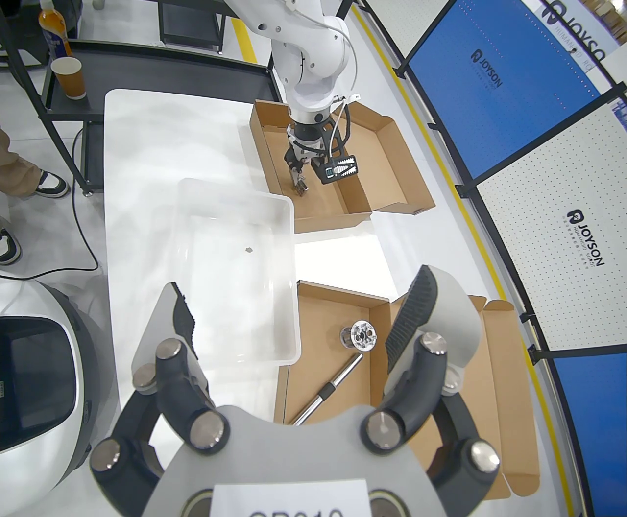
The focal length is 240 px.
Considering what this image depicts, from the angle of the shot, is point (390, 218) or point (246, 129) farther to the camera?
point (390, 218)

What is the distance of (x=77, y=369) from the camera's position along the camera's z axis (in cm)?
53.0

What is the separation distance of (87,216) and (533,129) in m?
2.65

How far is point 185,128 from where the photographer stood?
52.6cm

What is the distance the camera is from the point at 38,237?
843 millimetres

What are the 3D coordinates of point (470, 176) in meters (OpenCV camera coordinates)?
(1.411, -0.691, 1.890)

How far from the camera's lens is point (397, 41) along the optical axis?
2183 mm

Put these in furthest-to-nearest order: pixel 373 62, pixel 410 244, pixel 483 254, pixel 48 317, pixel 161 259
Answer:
1. pixel 373 62
2. pixel 483 254
3. pixel 410 244
4. pixel 48 317
5. pixel 161 259

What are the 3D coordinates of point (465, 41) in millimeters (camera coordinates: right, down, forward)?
(1328, -1778, 1714)

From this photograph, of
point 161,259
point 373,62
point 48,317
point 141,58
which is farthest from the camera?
point 373,62

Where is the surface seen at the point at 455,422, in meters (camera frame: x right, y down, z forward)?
(0.048, 0.051, 0.071)

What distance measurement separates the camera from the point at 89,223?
0.93 m

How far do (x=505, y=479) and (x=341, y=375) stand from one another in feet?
1.09

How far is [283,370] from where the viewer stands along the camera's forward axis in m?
0.40

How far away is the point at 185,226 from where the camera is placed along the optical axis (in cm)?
44.7

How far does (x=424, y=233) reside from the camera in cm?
158.4

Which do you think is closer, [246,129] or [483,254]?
[246,129]

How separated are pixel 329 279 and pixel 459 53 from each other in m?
2.50

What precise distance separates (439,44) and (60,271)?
3045 millimetres

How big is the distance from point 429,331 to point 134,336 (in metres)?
0.42

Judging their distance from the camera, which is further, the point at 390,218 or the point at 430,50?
the point at 430,50

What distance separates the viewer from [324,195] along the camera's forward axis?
2.027 feet

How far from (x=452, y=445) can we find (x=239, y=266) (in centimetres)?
43.2
